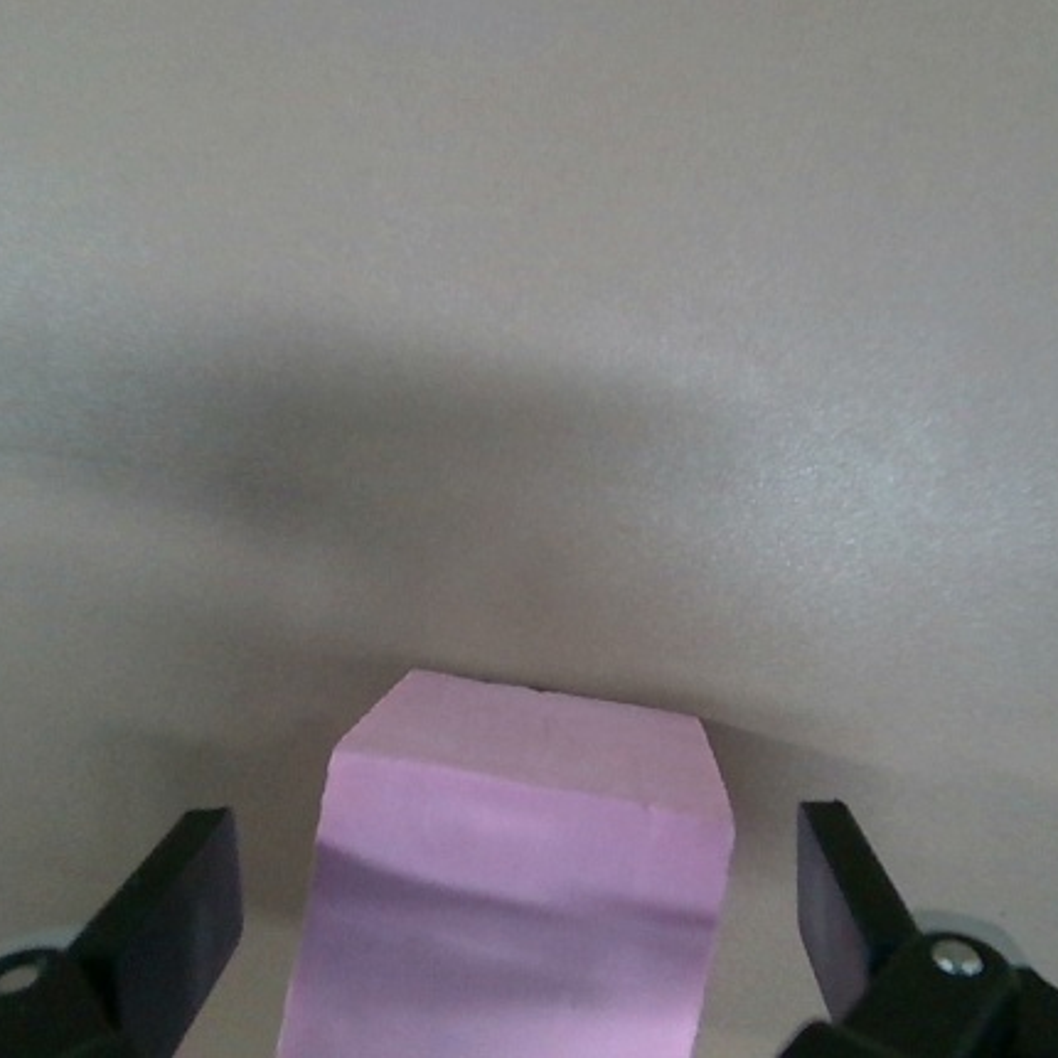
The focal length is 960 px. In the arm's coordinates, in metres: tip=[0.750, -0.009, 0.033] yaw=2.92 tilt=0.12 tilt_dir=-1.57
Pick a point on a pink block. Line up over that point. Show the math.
Pink block: pixel (510, 894)
Spot straight below the gripper: (521, 817)
Gap right in the picture ≈ 0.000 m
Gap up in the picture ≈ -0.005 m
Picture right, in the arm's axes = (cos(yaw), sin(yaw)) = (cos(2.92), sin(2.92)) = (-0.976, 0.220)
Picture up, in the arm's axes = (-sin(yaw), cos(yaw)) = (-0.220, -0.976)
Move = gap right × picture right + gap up × picture up = 0.000 × (-0.976, 0.220) + (-0.005) × (-0.220, -0.976) = (0.001, 0.005) m
Target = tip + move = (0.750, -0.009) + (0.001, 0.005) = (0.751, -0.004) m
Distance to move = √(0.001² + 0.005²) = 0.005 m
Lined up before moving (within 0.02 m)? 0.005 < 0.02, so yes
